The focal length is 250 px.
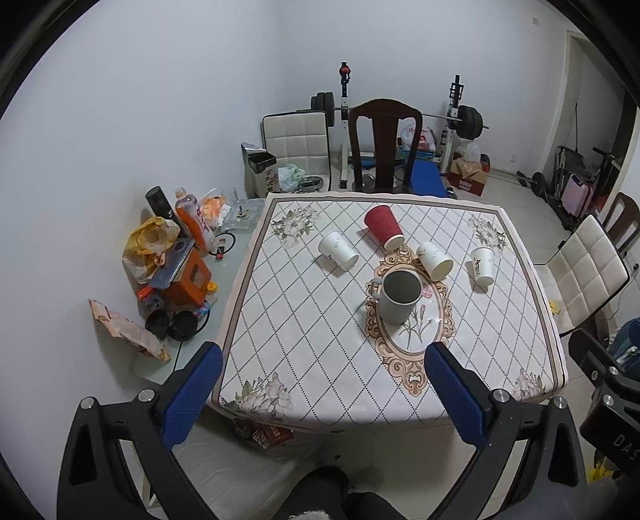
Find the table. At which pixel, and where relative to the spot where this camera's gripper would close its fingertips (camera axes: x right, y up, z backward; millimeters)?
(304, 360), offset (-36, -154, -365)

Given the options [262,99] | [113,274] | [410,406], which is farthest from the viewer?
[262,99]

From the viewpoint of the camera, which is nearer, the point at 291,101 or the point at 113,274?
the point at 113,274

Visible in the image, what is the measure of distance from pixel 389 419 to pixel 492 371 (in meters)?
0.264

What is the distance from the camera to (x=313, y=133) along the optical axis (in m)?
1.332

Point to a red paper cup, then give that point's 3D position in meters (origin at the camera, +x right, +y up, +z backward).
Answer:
[383,227], at (0.165, 0.117, -0.636)

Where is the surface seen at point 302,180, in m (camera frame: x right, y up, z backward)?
(-0.119, 0.552, -1.417)

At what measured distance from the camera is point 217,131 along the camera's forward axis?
2.815ft

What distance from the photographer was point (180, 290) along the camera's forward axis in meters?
0.529

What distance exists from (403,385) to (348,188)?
191.4 centimetres

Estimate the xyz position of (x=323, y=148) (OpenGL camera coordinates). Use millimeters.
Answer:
(7, 762, -1393)

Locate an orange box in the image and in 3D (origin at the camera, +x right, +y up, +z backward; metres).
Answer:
(192, 280), at (-0.324, -0.023, -0.556)

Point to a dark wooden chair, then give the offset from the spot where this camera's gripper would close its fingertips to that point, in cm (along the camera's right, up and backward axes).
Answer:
[384, 144], offset (35.5, 75.0, -109.4)

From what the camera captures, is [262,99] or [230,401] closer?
[230,401]

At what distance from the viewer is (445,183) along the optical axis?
81.24 inches

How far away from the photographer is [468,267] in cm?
60.6

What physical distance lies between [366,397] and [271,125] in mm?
1508

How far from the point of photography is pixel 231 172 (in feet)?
3.472

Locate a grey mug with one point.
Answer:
(397, 296)

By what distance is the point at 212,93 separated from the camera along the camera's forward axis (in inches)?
29.08

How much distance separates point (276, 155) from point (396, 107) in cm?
80.4

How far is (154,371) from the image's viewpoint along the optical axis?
48.5cm
